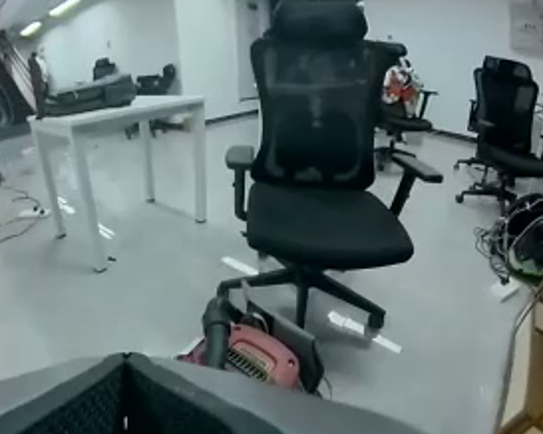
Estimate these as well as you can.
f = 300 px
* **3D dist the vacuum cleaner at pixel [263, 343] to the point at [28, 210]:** 2.11 metres
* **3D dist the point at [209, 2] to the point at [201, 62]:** 1.00 metres
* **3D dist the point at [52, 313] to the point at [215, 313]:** 0.93 metres
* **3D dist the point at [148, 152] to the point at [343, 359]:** 1.64 metres
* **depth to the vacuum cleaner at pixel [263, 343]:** 0.56 metres
